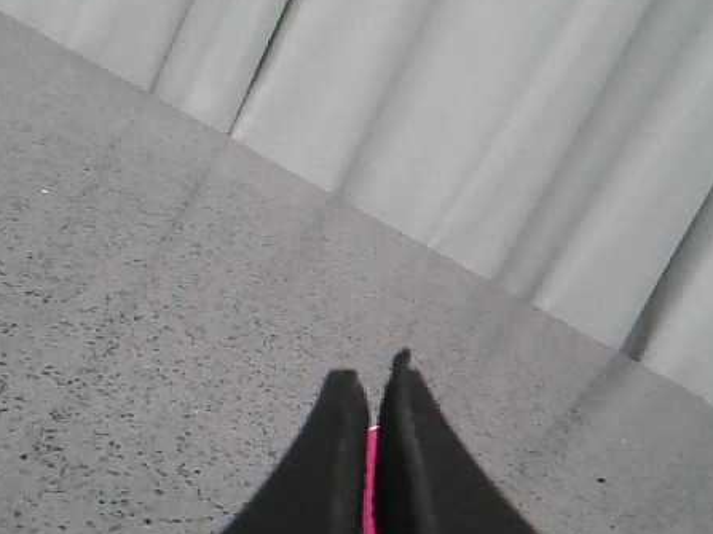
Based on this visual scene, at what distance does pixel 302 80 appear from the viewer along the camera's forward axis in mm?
639

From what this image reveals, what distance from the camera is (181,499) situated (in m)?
0.26

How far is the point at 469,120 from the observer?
26.17 inches

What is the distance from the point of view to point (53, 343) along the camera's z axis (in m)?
0.29

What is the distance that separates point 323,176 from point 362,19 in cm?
13.5

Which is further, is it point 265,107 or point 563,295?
point 563,295

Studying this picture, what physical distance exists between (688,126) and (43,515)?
0.57 meters

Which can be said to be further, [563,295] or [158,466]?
[563,295]

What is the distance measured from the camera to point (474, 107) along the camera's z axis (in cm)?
66.1

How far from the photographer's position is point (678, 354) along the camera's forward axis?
72.0 centimetres

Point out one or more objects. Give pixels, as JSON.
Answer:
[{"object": "pen", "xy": [369, 526]}]

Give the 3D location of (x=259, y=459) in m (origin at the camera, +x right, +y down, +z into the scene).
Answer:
(-0.036, 0.071, 0.299)

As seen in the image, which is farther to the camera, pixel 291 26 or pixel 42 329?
pixel 291 26

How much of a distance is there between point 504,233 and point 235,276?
1.056 ft

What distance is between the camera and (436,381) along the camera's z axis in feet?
1.46

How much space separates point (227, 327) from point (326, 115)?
0.32 metres

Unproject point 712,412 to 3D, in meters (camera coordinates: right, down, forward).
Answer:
(0.313, 0.127, 0.702)

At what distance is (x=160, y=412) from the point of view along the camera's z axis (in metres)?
0.29
